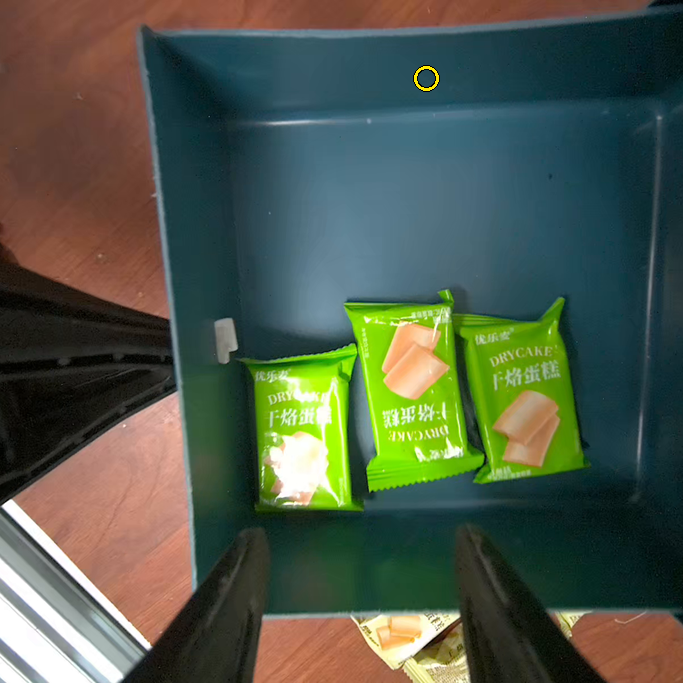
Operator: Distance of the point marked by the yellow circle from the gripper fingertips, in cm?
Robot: 15.7
